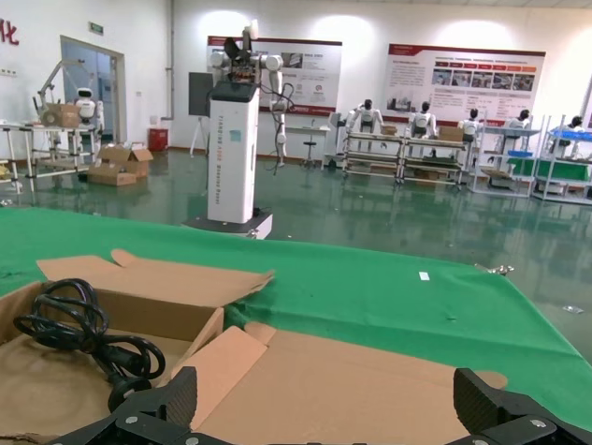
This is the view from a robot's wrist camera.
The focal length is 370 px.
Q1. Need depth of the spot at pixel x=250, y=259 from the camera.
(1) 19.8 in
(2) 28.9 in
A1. 2

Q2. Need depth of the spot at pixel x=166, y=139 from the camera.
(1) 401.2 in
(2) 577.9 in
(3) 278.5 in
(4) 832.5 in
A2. 3

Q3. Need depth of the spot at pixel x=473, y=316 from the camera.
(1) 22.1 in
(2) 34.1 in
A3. 1

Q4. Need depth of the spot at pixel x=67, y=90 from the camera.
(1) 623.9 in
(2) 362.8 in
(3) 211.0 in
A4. 3

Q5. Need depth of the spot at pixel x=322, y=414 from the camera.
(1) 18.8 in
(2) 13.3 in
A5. 2

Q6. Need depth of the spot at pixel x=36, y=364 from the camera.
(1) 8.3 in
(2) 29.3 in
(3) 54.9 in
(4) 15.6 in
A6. 4

